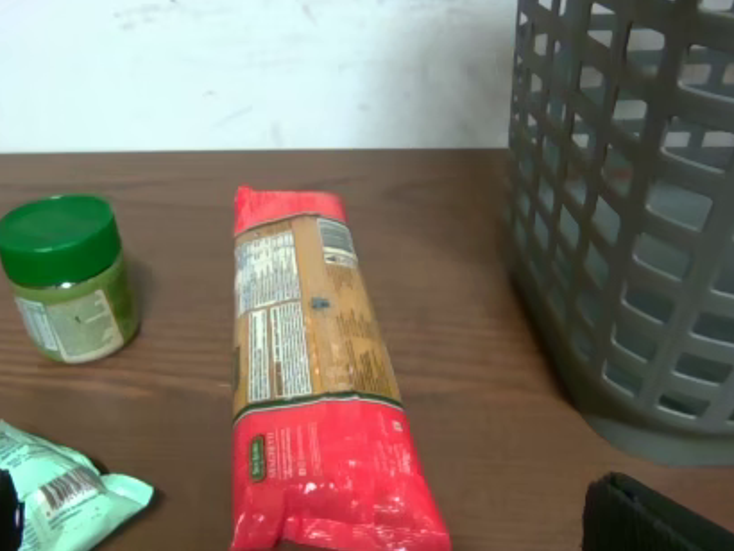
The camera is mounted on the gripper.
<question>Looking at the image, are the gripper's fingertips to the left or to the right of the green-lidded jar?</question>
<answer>right</answer>
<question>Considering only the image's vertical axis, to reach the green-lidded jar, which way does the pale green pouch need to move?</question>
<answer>up</answer>
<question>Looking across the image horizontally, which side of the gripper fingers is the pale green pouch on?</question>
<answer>left</answer>
